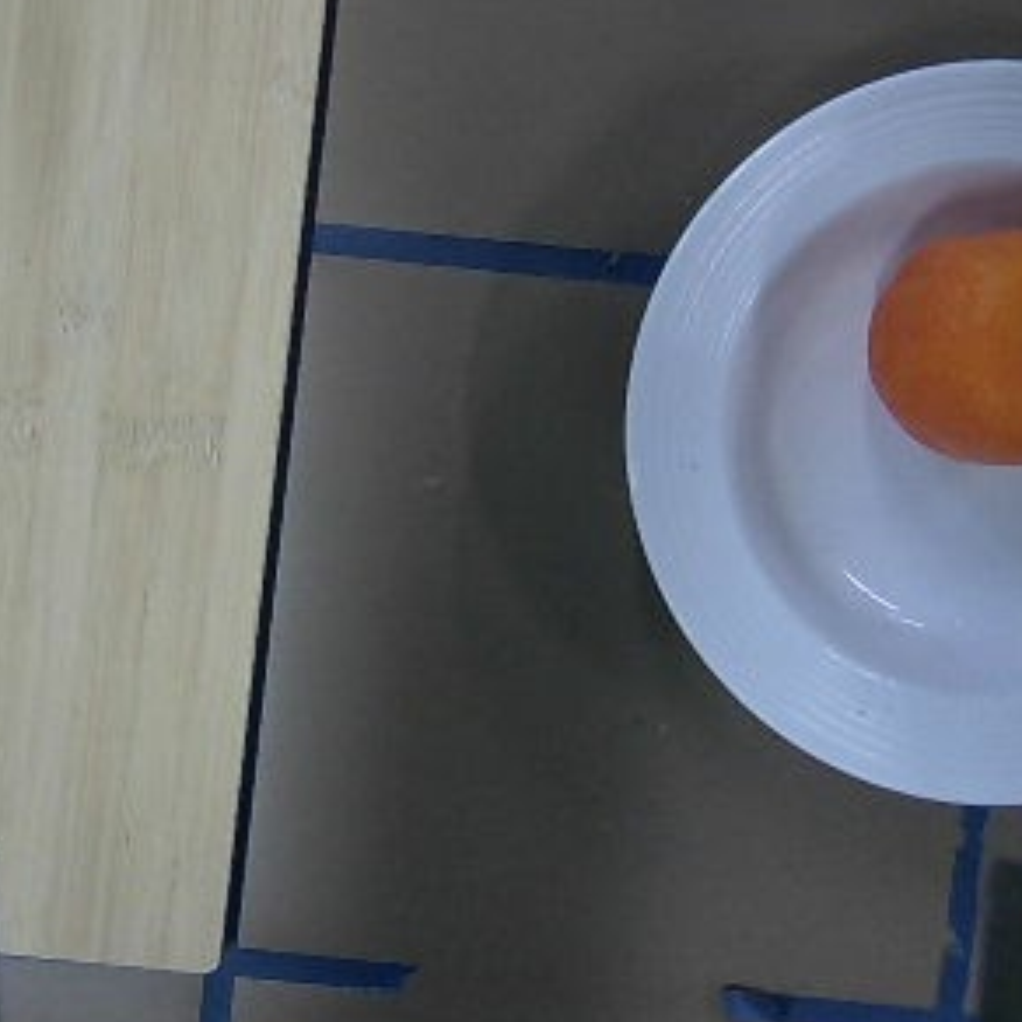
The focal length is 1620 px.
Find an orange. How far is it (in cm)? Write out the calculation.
Position in the image: (1006, 334)
Edge pixels: (1009, 232), (1009, 463)
Size in the image = 463 − 232 = 231 px
Physical size ≈ 6.8 cm
Distance from the camera = focal length × physical size / size in the image = 1620 × 6.8 / 231 = 47.7 cm
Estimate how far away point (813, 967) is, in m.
0.538
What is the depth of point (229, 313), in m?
0.514
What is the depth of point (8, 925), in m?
0.529
